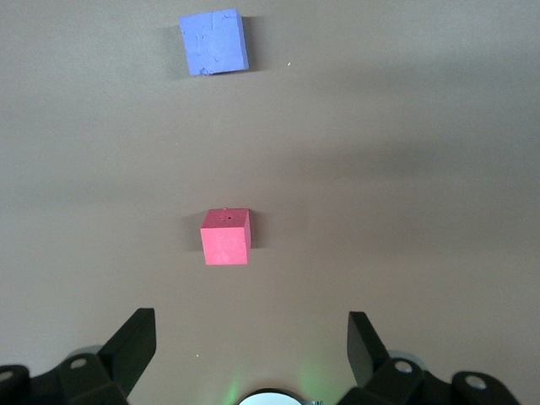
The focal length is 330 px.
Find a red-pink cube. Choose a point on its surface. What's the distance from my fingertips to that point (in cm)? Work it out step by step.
Where the fingertips would meet: pixel (252, 329), depth ≈ 16.4 cm
Red-pink cube: pixel (225, 232), depth ≈ 44.1 cm
Forward = object depth - fingertip depth = 44.1 - 16.4 = 27.7 cm
Right of the fingertips ≈ -5.3 cm
Down from the fingertips ≈ -2.7 cm
Total distance = √(forward² + right² + down²) = √(27.7² + (-5.3)² + (-2.7)²) = 28.3 cm
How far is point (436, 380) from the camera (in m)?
0.106
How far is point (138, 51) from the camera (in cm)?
40.3
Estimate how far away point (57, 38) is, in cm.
39.8
